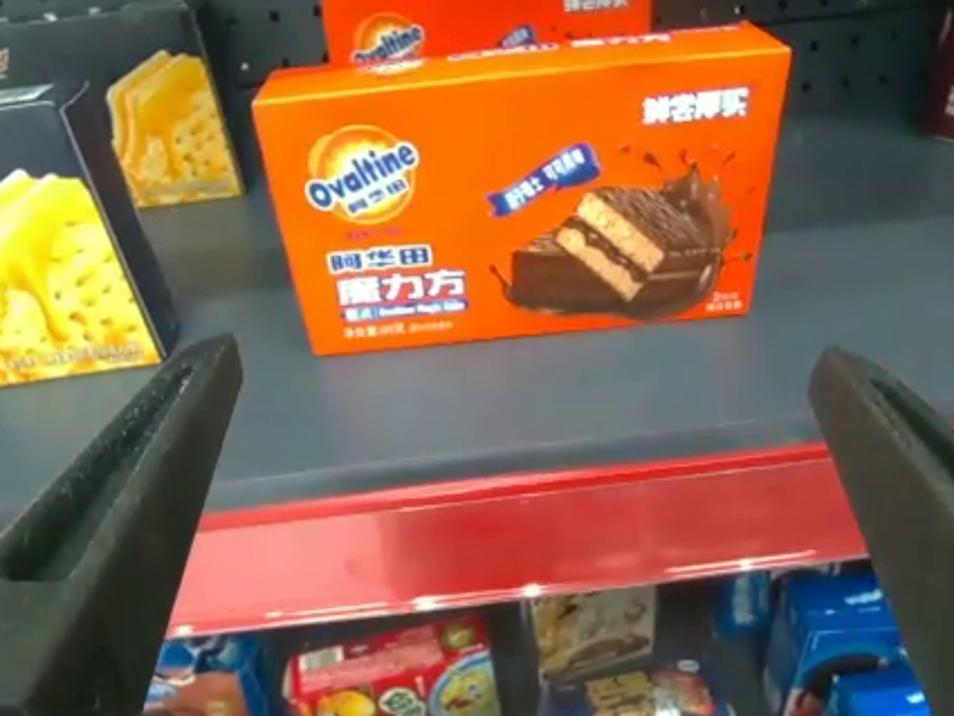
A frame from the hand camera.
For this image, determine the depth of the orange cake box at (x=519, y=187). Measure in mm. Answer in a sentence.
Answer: From the lens, the orange cake box at (x=519, y=187) is about 249 mm away.
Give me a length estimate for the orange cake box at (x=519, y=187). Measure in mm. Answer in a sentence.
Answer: The estimate for the length of the orange cake box at (x=519, y=187) is 167 mm.
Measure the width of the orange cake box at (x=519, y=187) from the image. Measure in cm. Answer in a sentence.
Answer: Measured across, the orange cake box at (x=519, y=187) comes to 9.8 cm.
